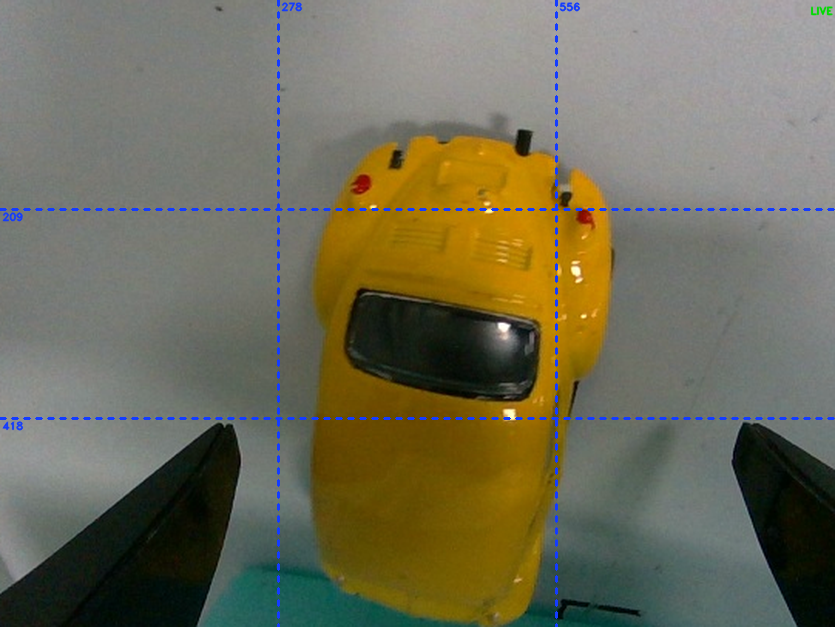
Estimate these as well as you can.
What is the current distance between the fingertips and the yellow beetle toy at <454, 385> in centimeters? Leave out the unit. 2.9
